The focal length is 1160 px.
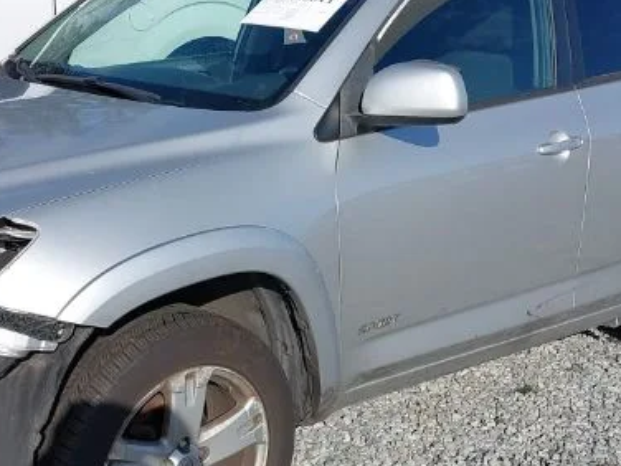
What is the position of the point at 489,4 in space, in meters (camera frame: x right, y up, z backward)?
(0.61, 0.78, -3.97)

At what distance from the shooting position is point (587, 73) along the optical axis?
4.26 metres

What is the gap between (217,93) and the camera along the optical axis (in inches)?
138

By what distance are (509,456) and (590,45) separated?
1531mm

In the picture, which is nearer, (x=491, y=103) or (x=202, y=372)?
(x=202, y=372)

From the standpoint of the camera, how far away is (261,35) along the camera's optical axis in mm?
3687

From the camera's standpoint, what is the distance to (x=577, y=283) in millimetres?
4274

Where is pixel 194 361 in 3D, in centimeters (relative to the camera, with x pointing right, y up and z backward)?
(-30, -33, -299)

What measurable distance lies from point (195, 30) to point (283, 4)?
1.31 feet

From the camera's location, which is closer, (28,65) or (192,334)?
(192,334)

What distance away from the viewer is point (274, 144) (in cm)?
325

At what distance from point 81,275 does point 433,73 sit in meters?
1.19

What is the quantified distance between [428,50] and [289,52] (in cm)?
47

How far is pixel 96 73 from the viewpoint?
3.88 metres

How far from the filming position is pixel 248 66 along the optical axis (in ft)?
11.8

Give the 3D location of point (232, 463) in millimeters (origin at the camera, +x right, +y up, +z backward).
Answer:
(-222, -649, -3279)

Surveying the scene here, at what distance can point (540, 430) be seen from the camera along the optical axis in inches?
177

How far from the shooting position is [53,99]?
360 cm

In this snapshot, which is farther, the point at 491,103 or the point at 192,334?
the point at 491,103

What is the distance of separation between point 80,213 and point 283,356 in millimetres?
846

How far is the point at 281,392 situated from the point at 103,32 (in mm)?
1667
